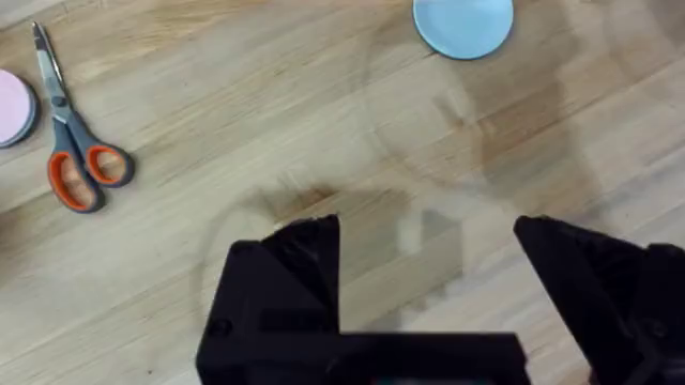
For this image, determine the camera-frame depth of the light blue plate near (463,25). around 44.2cm
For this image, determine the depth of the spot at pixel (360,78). around 43.5cm
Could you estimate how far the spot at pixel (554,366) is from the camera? around 41.9cm
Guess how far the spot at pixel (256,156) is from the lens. around 42.1cm
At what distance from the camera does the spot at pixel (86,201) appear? around 40.4cm
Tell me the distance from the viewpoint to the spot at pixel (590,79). around 45.0cm
